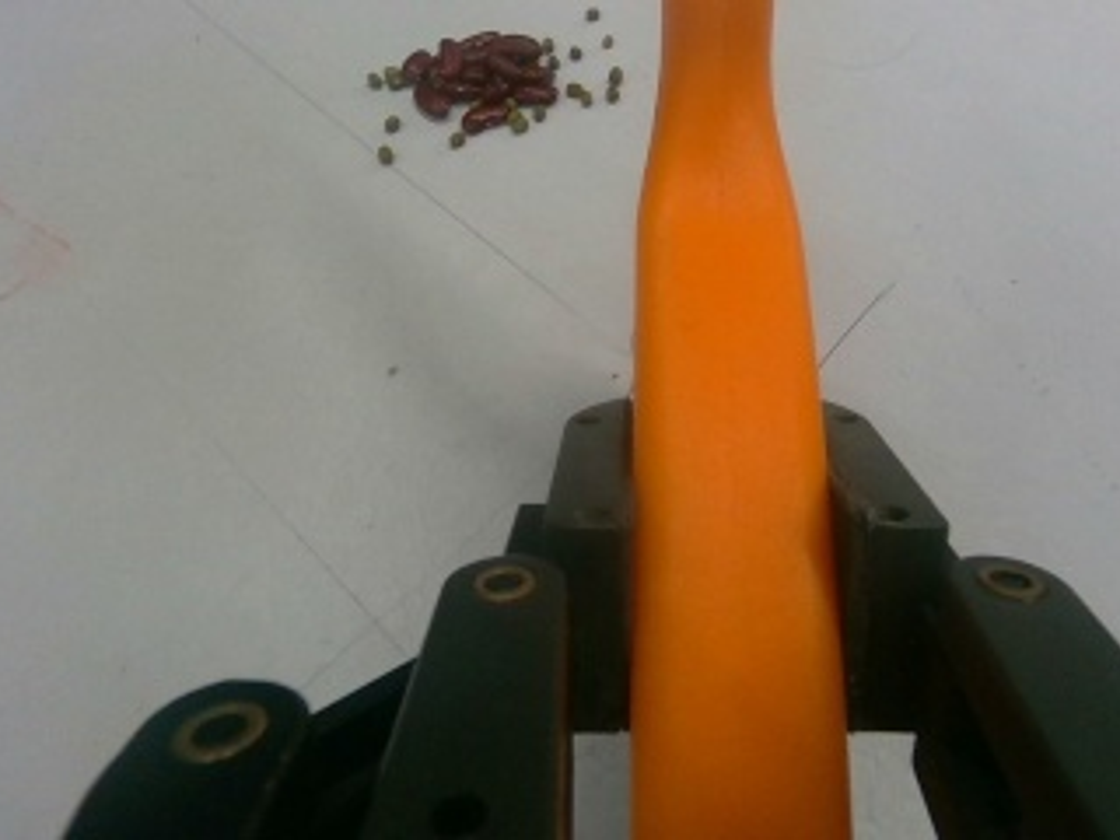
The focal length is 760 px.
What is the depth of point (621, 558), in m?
0.077
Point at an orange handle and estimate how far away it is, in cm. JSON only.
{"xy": [740, 687], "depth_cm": 7.6}
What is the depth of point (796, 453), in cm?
8.8
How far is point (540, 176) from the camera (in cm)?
23.7
